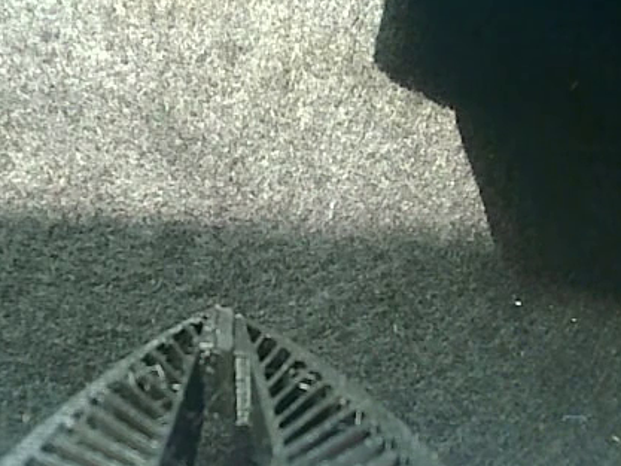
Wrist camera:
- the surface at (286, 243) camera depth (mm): 144
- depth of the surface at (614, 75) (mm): 155
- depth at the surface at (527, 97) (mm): 153
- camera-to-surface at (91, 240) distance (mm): 141
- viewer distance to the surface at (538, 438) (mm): 143
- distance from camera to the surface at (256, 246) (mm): 143
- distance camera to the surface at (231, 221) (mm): 144
